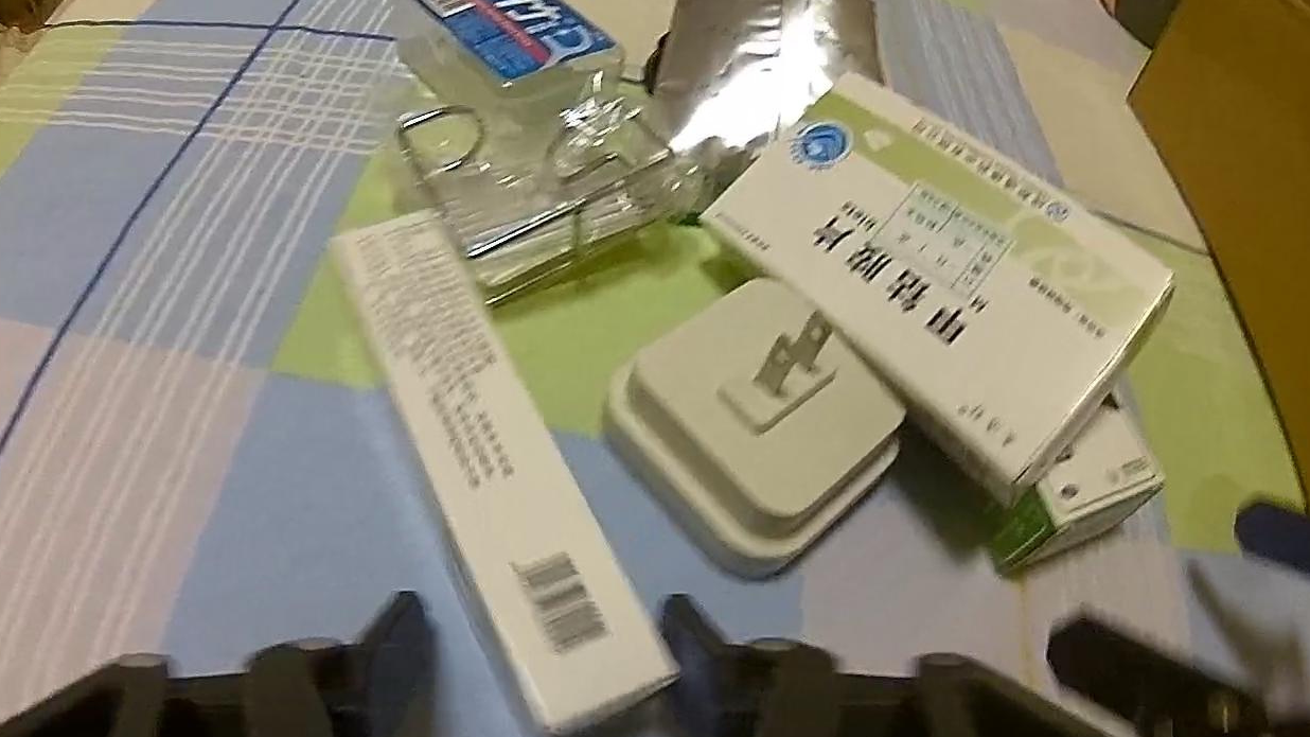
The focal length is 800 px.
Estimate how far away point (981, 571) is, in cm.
19.3
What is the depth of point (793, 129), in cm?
21.9
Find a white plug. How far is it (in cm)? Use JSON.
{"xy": [751, 420], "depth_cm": 17.4}
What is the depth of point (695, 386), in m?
0.180
